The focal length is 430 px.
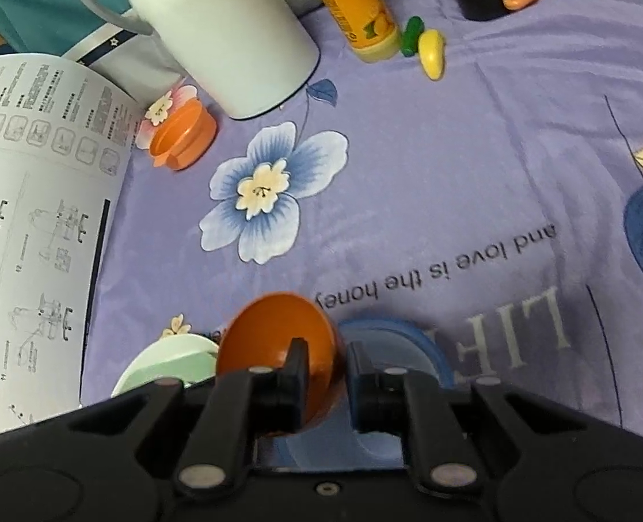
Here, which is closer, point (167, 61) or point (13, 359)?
point (13, 359)

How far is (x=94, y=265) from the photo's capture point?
525 millimetres

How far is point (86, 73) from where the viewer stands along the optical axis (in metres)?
0.574

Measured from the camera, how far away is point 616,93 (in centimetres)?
25.3

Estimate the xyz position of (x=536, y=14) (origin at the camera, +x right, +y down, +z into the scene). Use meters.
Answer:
(0.209, -0.239, 0.327)

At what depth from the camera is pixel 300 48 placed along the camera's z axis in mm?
452

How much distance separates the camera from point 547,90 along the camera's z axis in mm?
290

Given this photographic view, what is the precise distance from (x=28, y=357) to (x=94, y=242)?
7.34 inches

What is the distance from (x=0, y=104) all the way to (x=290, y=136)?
0.468 meters

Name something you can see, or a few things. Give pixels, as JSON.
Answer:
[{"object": "orange bowl", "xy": [276, 340]}, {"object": "blue plate", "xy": [397, 346]}]

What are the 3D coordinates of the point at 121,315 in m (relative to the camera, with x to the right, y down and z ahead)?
(-0.225, 0.063, 0.443)

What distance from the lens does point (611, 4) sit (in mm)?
281

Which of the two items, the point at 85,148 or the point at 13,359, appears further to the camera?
the point at 85,148

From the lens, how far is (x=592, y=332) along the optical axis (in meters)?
0.202

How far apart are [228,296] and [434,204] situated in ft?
0.623

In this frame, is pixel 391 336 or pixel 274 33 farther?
pixel 274 33

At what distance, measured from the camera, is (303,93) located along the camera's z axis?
0.463 meters

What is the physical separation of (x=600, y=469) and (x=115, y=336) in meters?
0.471
